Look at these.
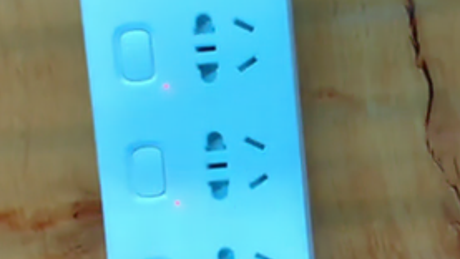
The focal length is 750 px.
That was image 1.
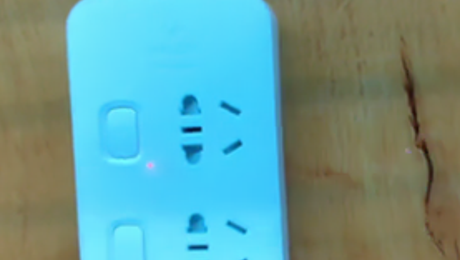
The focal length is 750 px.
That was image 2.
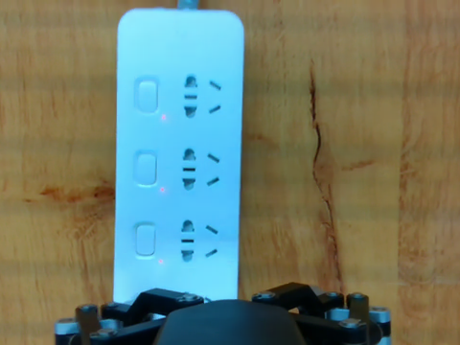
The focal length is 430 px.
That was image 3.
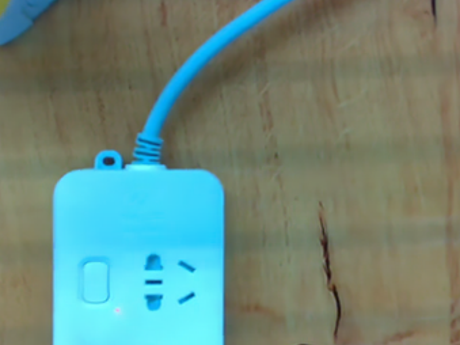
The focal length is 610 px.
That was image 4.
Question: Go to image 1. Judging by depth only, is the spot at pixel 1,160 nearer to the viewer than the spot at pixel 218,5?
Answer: No.

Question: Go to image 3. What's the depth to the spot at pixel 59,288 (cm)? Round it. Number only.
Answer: 29

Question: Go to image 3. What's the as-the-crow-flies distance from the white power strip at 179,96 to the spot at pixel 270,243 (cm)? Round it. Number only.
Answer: 11

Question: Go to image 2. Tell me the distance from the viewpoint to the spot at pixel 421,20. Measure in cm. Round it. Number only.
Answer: 28

